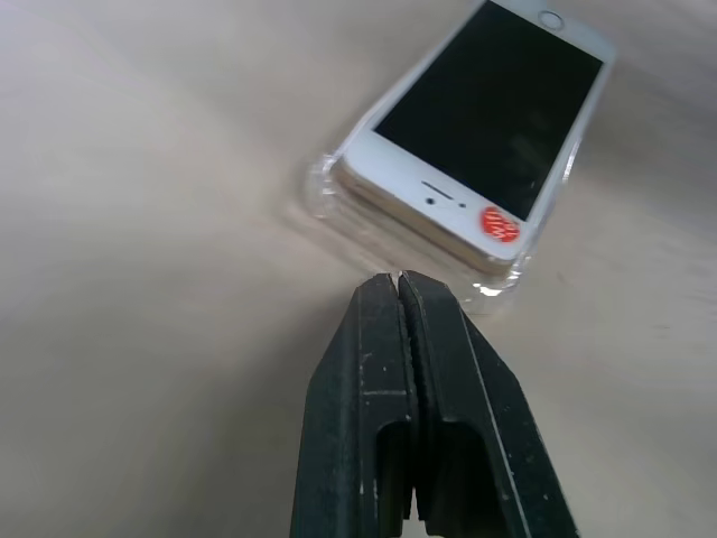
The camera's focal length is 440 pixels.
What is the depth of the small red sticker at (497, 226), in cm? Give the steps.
Actual size ≈ 1.1 cm
Endpoints: (480, 213), (515, 240)
Apparent size = √((515 − 480)² + (240 − 213)²) = 44 px
Depth = focal length × actual size / apparent size = 440 × 1.1 / 44 = 11.0 cm
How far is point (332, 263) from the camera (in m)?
0.111
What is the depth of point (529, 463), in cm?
5.4
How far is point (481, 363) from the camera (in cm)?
6.4
